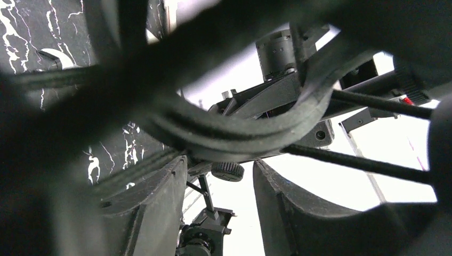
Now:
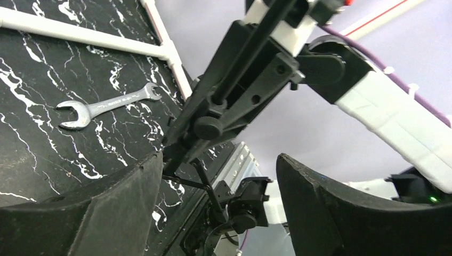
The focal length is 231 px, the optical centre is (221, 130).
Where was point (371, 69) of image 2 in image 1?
moved
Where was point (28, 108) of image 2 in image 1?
[7, 35]
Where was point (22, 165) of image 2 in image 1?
out of view
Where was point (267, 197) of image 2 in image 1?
[229, 230]
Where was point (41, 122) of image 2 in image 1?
[15, 57]
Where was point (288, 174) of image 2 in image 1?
on the gripper
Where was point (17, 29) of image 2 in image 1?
out of view
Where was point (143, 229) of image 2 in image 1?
on the gripper
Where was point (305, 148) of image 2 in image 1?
hidden
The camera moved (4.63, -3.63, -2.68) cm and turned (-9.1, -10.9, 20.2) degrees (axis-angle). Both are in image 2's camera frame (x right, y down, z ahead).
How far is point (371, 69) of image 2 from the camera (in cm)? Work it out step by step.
Same point in image 1: it moved, so can't triangulate
Depth by eye ≈ 25.0 cm
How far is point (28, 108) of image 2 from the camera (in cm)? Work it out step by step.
Same point in image 1: (7, 35)
Lens distortion: small
With the camera's turn undone = (7, 35) rotated by (9.1, 10.9, -20.2) degrees = (47, 75)
Shift in y = 75 − 108 = -33 px
Pixels from centre = 75 − 130 = -55 px
Depth = (focal length × move down − pixels from centre × move ahead) / shift = (231 × (-3.63) − (-55) × (-2.68)) / (-33) = (-838.53 − 147.4) / (-33) = -985.93 / (-33) = 29.9 cm
